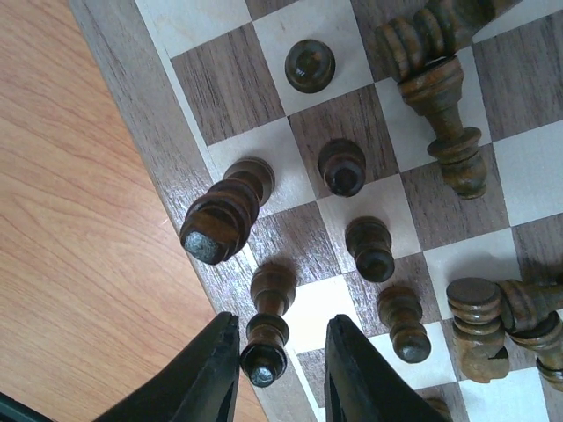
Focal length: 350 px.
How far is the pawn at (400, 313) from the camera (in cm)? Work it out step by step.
Physical span ≈ 2.9 cm
Edges: (391, 286), (417, 362)
Span in pixels = √((417 − 391)² + (362 − 286)²) = 80 px
Distance = focal length × physical span / span in pixels = 350 × 2.9 / 80 = 12.7 cm
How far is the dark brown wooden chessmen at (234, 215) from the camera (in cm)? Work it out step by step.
Physical span ≈ 1.3 cm
Edges: (209, 190), (249, 230)
Span in pixels = √((249 − 209)² + (230 − 190)²) = 57 px
Distance = focal length × physical span / span in pixels = 350 × 1.3 / 57 = 8.0 cm
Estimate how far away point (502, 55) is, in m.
0.101
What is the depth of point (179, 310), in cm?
17.3
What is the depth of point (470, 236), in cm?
12.0
